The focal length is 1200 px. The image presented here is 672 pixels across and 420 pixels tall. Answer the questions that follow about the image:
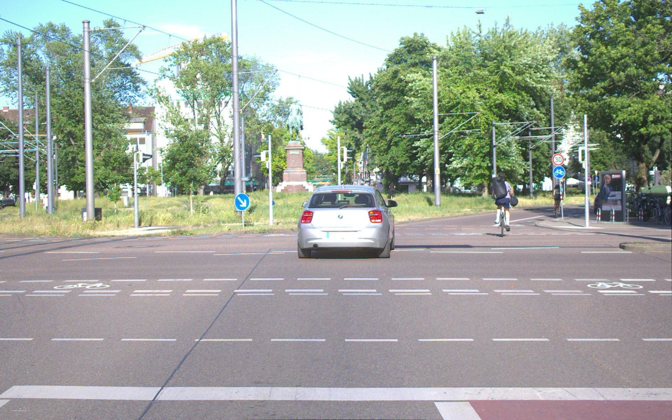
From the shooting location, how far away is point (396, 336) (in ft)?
38.9

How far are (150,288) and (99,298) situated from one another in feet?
4.04

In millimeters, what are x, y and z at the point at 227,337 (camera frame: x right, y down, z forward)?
(-1033, 1278, 11695)

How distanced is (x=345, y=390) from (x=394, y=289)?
7527mm

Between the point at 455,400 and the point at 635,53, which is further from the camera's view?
the point at 635,53

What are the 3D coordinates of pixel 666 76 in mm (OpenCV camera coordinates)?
(17003, -6563, 61260)

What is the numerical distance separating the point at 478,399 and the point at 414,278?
954cm

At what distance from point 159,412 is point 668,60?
5326 cm

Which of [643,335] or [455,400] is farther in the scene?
[643,335]

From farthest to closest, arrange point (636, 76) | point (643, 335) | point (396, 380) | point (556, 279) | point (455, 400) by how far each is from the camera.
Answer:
point (636, 76), point (556, 279), point (643, 335), point (396, 380), point (455, 400)

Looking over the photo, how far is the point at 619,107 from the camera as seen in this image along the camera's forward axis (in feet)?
180

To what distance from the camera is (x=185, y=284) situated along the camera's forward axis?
56.9 feet

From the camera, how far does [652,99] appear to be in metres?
54.6

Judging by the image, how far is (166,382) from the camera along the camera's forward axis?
29.5ft

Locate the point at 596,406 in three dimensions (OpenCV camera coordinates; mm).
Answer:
(1803, 1369, 8239)

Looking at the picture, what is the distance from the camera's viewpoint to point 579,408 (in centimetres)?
818

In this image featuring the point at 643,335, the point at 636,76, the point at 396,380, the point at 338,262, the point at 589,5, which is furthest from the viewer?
the point at 589,5

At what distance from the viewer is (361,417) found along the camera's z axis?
787 centimetres

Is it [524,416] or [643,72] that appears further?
[643,72]

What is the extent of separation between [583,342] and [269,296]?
5.15 m

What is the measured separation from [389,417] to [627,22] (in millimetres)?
49263

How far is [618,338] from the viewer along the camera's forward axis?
38.2 feet

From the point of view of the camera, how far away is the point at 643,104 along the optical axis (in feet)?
173
